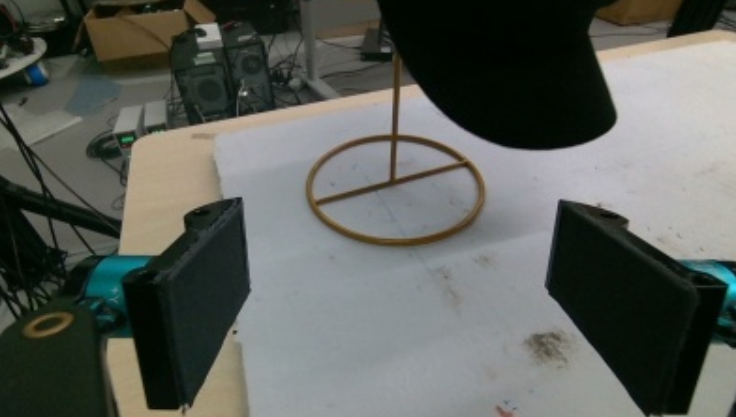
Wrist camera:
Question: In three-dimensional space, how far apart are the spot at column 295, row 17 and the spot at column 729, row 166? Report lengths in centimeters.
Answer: 269.9 cm

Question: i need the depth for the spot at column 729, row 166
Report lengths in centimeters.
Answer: 39.1 cm

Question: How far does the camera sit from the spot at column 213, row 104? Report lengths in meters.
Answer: 1.472 m

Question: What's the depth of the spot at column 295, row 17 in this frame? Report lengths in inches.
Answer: 104.5 in

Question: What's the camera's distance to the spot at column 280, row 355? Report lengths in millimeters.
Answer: 250 mm

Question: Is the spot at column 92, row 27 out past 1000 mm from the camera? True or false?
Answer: True

